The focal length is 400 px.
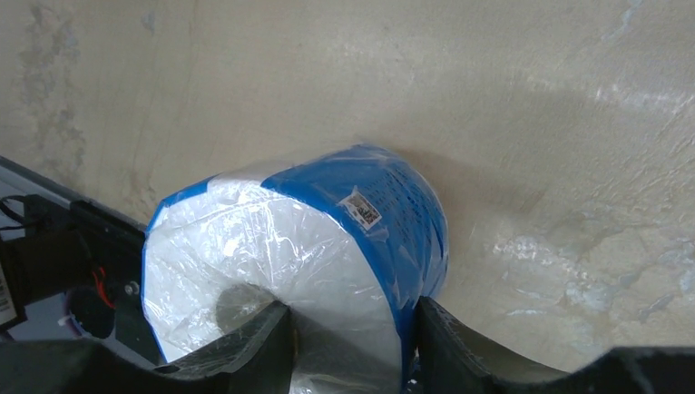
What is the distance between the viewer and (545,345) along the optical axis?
0.23 meters

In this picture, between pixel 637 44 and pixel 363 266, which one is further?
pixel 637 44

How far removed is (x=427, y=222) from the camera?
16.7 cm

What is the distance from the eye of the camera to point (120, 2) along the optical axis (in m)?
0.34

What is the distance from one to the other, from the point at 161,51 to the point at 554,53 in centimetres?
29.1

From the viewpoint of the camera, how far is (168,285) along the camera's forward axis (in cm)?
14.8

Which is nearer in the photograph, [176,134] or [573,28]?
[573,28]

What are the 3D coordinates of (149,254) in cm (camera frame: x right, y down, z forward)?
(-7.4, 2.2, 14.9)

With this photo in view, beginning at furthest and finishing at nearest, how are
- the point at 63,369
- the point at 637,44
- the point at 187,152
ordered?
the point at 187,152
the point at 637,44
the point at 63,369

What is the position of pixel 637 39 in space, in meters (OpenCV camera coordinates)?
(0.139, -0.076, 0.182)

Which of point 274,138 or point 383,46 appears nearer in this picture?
point 383,46

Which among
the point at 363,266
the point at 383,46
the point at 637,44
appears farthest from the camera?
the point at 383,46

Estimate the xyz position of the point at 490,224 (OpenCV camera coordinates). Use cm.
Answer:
(8.6, 1.7, 23.2)

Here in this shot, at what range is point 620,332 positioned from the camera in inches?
8.24

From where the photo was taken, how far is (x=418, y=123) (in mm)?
240

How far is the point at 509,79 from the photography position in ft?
0.69

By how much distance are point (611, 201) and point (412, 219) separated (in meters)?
0.12

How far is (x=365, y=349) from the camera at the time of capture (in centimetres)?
11.9

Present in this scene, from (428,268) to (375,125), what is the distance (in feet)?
0.41

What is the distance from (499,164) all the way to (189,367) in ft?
0.64

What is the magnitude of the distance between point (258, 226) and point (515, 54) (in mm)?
167

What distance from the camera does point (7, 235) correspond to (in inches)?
18.44

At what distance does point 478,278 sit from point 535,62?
0.13 m
